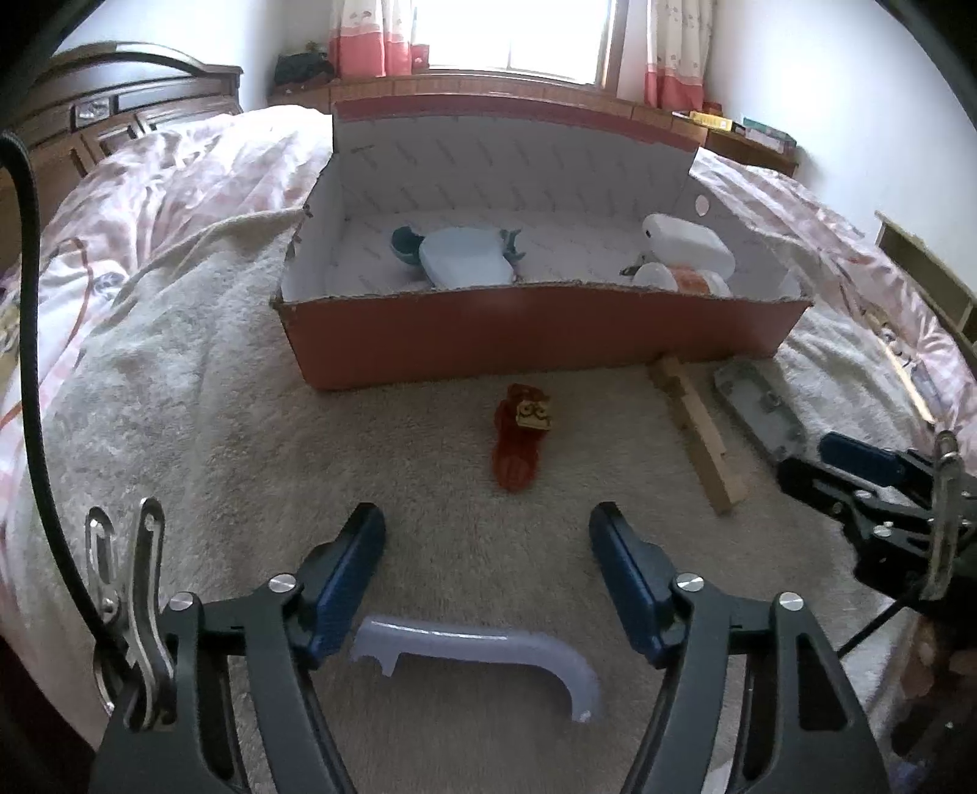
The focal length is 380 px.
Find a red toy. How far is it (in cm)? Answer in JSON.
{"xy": [519, 440], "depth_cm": 13.4}
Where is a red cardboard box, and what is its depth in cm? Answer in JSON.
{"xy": [538, 330], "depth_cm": 14.0}
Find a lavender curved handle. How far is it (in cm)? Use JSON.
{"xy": [477, 654], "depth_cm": 8.3}
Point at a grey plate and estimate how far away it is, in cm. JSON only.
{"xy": [761, 413], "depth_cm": 15.7}
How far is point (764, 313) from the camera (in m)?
0.153
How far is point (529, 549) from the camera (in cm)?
12.0
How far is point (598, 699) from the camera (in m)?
0.090
